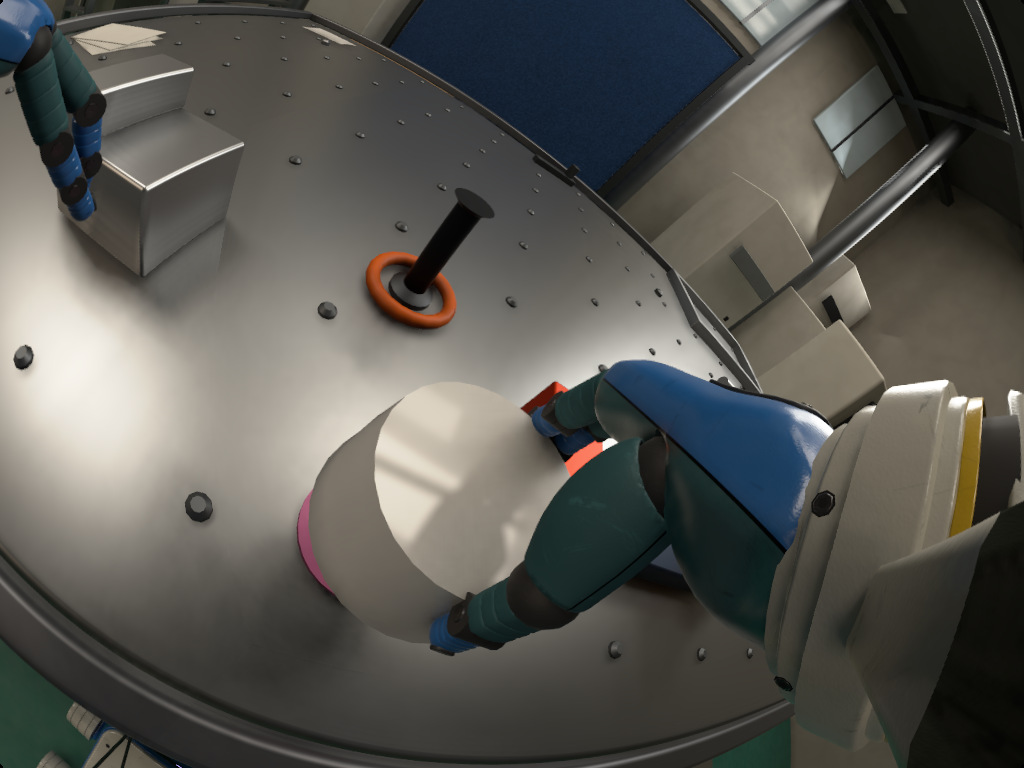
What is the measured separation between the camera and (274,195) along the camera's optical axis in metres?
0.39

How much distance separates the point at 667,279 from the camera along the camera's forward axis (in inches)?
68.41

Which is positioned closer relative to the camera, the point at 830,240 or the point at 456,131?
the point at 456,131

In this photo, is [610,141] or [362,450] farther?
[610,141]

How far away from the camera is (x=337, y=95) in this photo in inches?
26.89

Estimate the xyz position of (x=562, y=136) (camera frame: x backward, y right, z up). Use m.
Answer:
(-2.811, 0.434, 2.127)

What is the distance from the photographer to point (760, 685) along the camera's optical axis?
47.0cm

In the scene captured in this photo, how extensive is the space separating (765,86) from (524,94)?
8.774ft

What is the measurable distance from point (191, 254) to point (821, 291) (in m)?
4.73

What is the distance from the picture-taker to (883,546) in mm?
26

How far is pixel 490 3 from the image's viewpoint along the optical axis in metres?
2.01

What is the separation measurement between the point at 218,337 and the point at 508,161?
45.81 inches

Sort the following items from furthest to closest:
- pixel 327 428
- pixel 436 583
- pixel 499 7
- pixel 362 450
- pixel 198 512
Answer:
pixel 499 7
pixel 327 428
pixel 198 512
pixel 362 450
pixel 436 583

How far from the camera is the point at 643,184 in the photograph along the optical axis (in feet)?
11.03

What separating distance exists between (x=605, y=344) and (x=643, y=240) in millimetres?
1269

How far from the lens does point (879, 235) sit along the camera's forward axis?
128.25 inches

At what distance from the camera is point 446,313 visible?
459 mm

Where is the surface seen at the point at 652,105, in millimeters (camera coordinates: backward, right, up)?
(-2492, 1183, 2346)

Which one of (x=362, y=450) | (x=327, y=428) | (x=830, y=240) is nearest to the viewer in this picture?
(x=362, y=450)

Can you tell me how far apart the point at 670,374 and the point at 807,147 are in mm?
5105

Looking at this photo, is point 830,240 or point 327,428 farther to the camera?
point 830,240

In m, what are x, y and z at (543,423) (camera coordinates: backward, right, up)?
(-0.182, 0.015, -0.019)

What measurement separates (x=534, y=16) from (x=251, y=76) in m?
2.86
